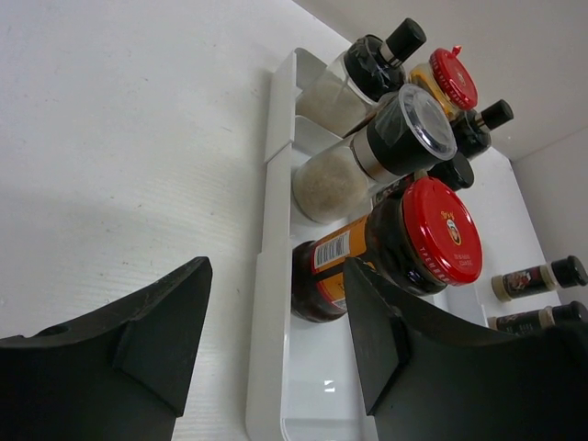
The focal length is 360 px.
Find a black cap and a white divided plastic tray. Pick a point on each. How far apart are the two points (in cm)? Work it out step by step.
Black cap: at (568, 270), depth ≈ 44.9 cm
White divided plastic tray: at (305, 390), depth ≈ 26.7 cm
Offset in the image plane ≈ 34.9 cm
Depth offset = 44.9 − 26.7 = 18.2 cm
Distance = √(offset in the image plane² + depth offset²) = √(34.9² + 18.2²) = 39.4 cm
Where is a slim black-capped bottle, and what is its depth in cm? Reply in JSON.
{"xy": [472, 129], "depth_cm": 38.8}
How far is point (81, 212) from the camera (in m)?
0.223
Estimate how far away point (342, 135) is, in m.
0.355
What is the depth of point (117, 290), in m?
0.218
